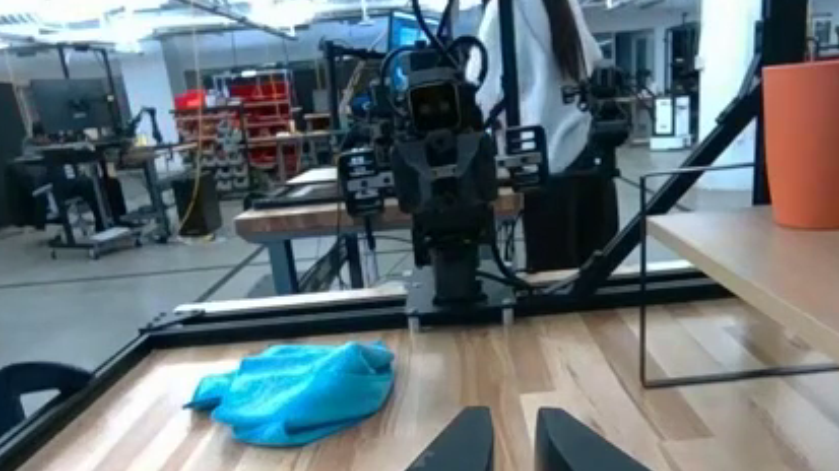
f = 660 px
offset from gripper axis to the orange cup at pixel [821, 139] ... Right 208 mm, then up 27 mm
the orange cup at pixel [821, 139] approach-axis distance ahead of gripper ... 320 mm
